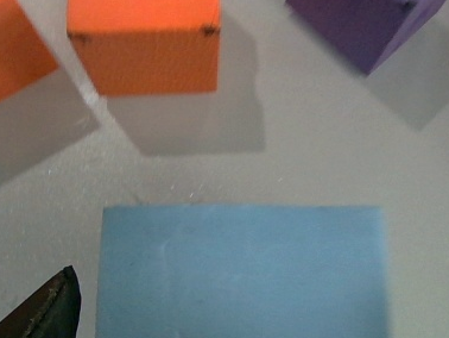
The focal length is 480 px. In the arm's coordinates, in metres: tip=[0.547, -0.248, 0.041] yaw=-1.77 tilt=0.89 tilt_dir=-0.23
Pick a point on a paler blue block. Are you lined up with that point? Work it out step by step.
Paler blue block: at (242, 313)
Where the gripper would land, going straight down: (258, 262)
Offset right in the picture ≈ -0.005 m
Offset up in the picture ≈ -0.011 m
Picture right, in the arm's axes = (cos(yaw), sin(yaw)) = (cos(-1.77), sin(-1.77)) = (-0.198, -0.980)
Picture up, in the arm's axes = (-sin(yaw), cos(yaw)) = (0.980, -0.198)
Move = offset right × picture right + offset up × picture up = -0.005 × (-0.198, -0.980) + (-0.011) × (0.980, -0.198) = (-0.010, 0.007) m
Target = tip + move = (0.547, -0.248) + (-0.010, 0.007) = (0.537, -0.241) m
Distance to move = √((-0.010)² + 0.007²) = 0.012 m
Lined up (within 0.02 m)? 0.012 < 0.02, so yes
